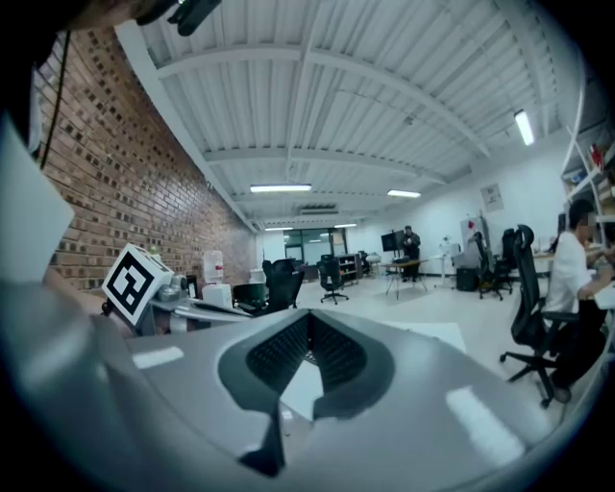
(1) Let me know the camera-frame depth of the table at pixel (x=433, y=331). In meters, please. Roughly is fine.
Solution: about 0.44 m
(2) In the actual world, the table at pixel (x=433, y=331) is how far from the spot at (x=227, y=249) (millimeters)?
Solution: about 3360 mm
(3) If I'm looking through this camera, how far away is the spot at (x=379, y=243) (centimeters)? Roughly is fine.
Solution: about 566 cm
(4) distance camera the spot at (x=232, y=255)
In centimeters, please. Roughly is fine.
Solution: about 316 cm
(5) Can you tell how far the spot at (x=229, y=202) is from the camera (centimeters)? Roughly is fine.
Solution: about 301 cm
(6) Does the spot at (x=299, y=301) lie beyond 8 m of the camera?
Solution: nope
